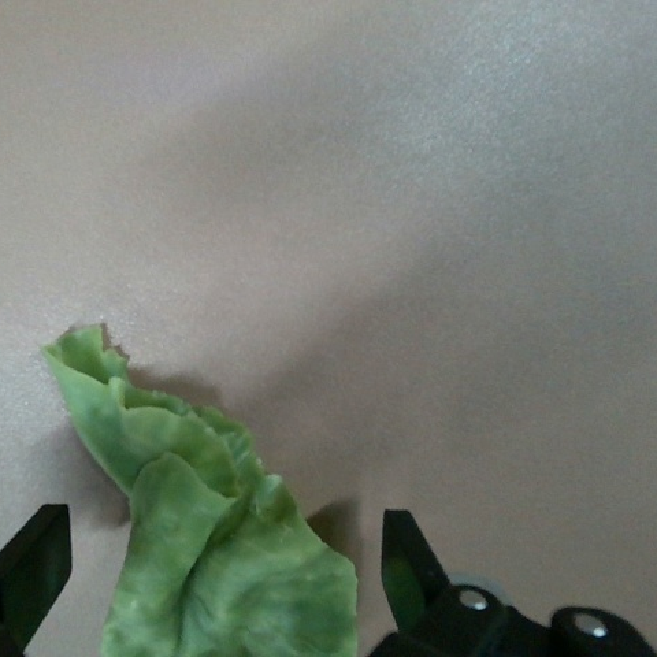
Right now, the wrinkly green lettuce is 1.7 cm from the gripper tips.
